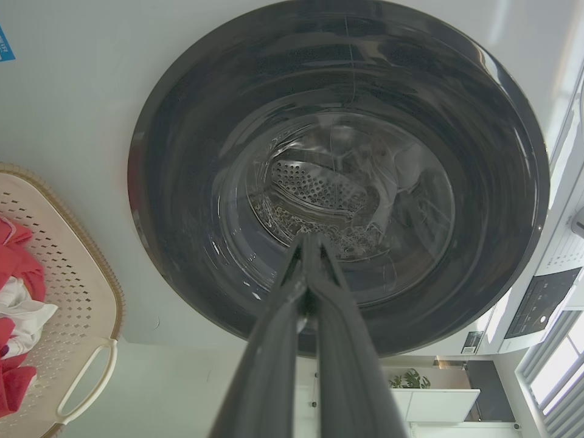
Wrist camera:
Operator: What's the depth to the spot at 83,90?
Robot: About 0.341 m.
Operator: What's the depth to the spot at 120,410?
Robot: About 0.655 m.
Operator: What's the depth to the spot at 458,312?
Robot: About 0.391 m.
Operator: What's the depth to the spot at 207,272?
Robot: About 0.432 m.
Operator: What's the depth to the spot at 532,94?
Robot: About 0.280 m.
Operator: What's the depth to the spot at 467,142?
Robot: About 0.291 m.
